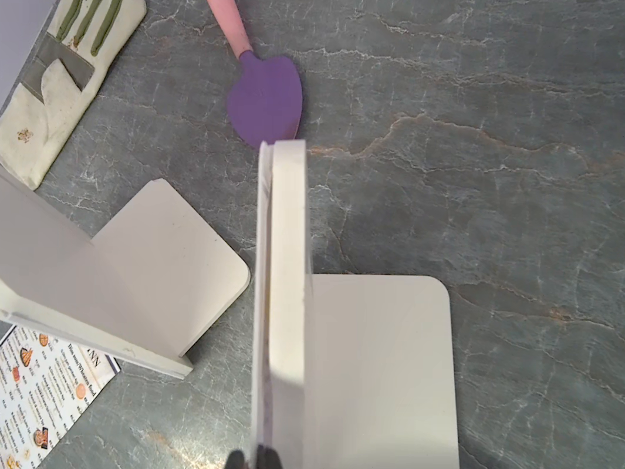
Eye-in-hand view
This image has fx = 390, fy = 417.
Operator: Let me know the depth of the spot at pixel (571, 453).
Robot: Maybe 26.0 cm.
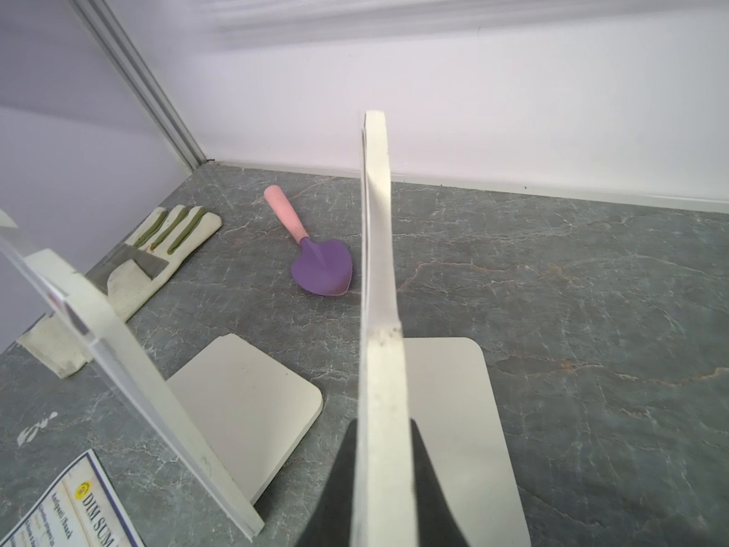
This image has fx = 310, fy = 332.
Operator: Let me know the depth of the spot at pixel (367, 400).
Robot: Maybe 5.8 cm.
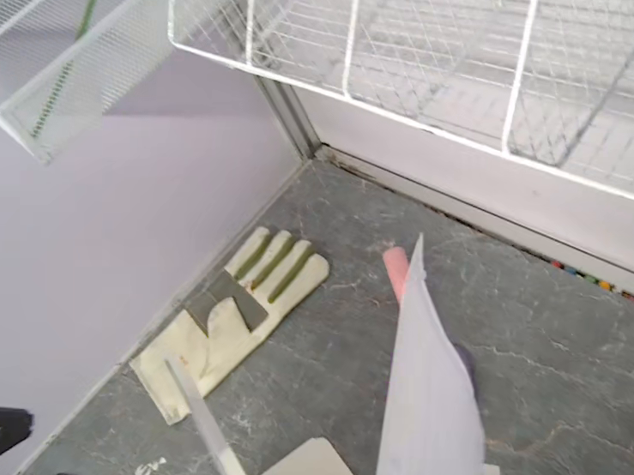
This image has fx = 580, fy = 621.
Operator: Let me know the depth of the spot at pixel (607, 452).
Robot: Maybe 45.1 cm.
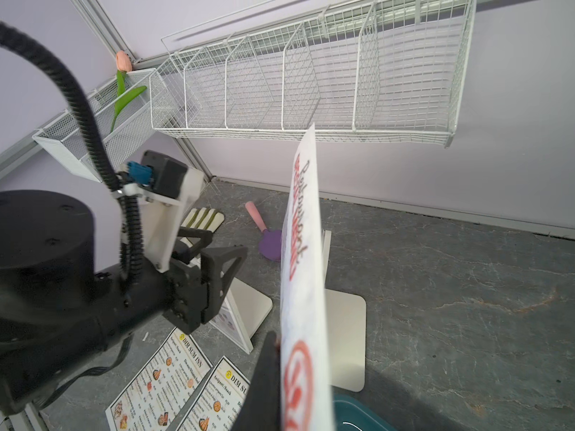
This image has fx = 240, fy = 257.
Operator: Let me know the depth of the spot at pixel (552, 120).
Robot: Maybe 35.9 cm.
